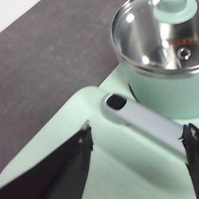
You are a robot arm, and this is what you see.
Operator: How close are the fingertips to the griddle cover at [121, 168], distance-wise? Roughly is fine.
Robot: Roughly 169 mm.
